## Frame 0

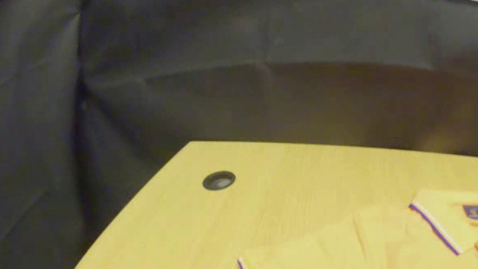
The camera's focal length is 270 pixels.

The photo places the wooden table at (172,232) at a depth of 0.333 meters.
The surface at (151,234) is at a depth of 0.336 meters.
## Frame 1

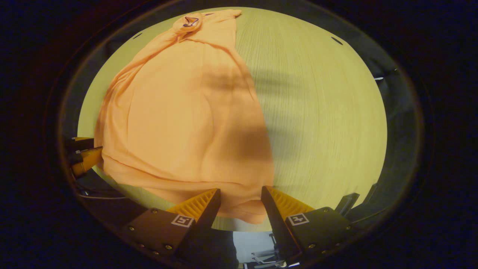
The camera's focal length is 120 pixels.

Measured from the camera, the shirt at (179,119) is 0.119 meters away.
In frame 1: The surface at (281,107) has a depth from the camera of 0.125 meters.
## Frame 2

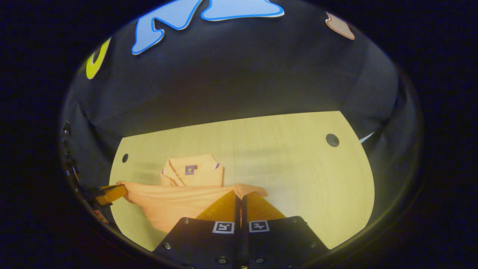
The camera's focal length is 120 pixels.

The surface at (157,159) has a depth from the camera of 0.345 meters.
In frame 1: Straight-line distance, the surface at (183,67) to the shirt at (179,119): 0.083 meters.
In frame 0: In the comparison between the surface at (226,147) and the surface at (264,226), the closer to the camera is the surface at (264,226).
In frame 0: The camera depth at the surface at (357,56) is 0.414 meters.
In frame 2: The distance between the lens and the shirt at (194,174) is 0.298 meters.
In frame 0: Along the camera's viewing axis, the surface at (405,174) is 0.369 meters out.
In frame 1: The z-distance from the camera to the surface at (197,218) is 0.071 meters.
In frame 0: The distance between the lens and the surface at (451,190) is 0.304 meters.
